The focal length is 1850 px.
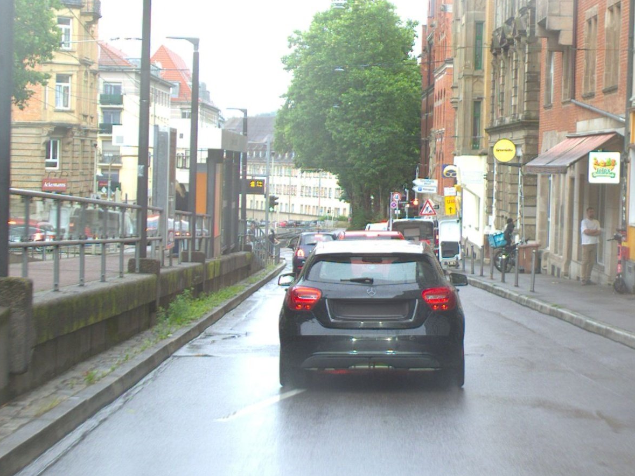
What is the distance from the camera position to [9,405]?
13.4 m

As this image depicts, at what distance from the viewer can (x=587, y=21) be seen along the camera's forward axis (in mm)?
50031

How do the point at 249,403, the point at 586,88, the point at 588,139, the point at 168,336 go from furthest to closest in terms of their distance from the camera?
the point at 586,88 > the point at 588,139 > the point at 168,336 > the point at 249,403

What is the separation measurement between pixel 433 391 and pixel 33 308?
14.4 feet

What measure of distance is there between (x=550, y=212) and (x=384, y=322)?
4583 centimetres

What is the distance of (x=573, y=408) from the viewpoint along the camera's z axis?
1540 cm

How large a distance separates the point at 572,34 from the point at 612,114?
294 inches

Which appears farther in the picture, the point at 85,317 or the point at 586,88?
the point at 586,88

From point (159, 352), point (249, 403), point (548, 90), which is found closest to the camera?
point (249, 403)

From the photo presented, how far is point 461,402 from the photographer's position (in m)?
15.7

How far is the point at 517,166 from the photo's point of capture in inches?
2791

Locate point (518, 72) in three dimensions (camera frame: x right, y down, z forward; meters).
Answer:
(7.81, -6.35, 71.48)

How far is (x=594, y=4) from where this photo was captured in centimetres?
4949

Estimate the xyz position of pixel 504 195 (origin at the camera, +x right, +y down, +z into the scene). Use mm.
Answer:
(7730, -1726, 76054)

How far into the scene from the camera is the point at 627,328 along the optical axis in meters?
25.5

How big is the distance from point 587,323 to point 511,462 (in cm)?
1748

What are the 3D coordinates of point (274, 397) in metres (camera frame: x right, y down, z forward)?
(-0.38, 1.41, 16.48)

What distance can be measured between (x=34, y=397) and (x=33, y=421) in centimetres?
169

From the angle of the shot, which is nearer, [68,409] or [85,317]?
[68,409]

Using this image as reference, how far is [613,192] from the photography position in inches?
1839

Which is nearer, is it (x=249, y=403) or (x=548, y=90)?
(x=249, y=403)

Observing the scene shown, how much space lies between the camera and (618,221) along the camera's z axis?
153ft

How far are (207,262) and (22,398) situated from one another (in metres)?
19.1
